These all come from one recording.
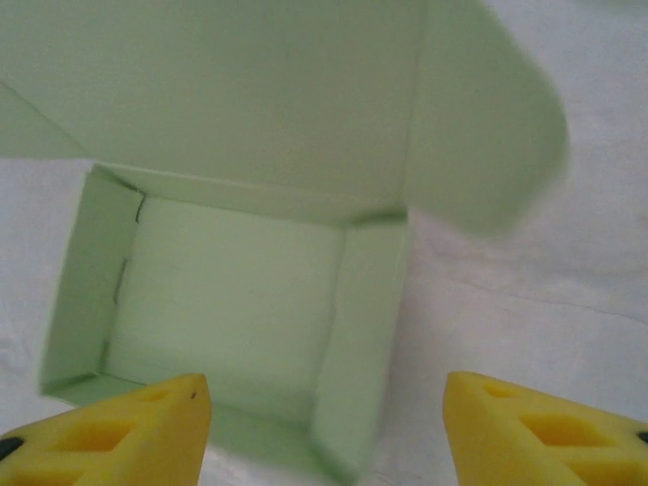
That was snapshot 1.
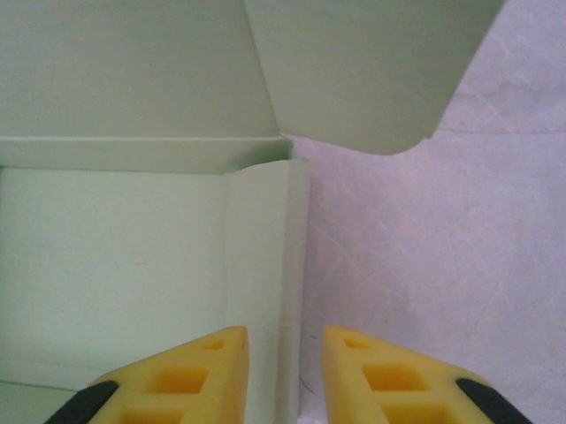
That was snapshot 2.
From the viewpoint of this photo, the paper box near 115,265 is 16cm away.
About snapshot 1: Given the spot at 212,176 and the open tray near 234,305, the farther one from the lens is the open tray near 234,305.
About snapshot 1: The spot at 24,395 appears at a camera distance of 22cm.
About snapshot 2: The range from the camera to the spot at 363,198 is 14cm.
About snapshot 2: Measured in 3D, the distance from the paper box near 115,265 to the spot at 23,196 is 6cm.
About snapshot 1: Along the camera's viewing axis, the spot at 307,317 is 20cm out.
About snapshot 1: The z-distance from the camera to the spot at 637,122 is 18cm.
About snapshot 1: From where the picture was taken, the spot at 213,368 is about 20cm away.
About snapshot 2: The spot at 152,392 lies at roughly 7cm from the camera.
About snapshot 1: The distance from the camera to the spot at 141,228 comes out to 21cm.
